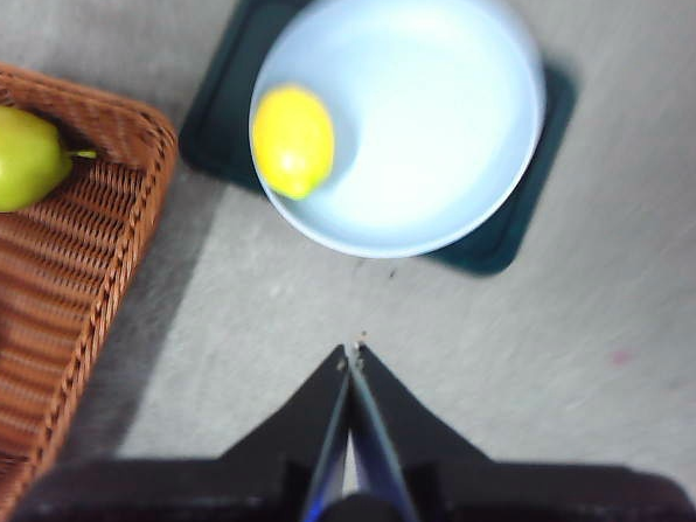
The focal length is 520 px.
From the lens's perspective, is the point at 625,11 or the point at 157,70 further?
the point at 157,70

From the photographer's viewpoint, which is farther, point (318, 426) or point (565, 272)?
point (565, 272)

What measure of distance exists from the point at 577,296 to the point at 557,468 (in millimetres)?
326

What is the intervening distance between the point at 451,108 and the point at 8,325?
0.36m

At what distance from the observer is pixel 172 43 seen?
426 millimetres

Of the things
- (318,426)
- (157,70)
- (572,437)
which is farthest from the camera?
(157,70)

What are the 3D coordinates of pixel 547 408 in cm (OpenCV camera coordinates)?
(13.1, 9.7, 34.7)

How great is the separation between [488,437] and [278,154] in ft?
0.76

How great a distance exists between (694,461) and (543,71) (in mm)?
278

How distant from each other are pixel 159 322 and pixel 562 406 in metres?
0.29

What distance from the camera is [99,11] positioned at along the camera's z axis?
44.0 centimetres

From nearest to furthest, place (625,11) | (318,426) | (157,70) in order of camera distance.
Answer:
(318,426)
(625,11)
(157,70)

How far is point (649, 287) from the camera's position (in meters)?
0.35

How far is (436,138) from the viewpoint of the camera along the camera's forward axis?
0.38 metres

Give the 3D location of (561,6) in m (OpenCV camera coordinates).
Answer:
(0.158, -0.189, 0.389)

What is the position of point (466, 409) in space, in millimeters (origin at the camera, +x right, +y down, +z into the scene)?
(79, 99, 354)

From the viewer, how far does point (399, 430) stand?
0.09 m

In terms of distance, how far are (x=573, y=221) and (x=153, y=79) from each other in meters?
0.34

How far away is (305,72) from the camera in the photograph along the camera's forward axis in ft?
1.27

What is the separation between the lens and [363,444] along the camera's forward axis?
0.11 metres

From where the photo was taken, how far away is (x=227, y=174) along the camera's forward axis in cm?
39.6

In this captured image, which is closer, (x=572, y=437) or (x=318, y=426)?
(x=318, y=426)

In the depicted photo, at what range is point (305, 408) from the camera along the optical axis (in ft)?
0.31
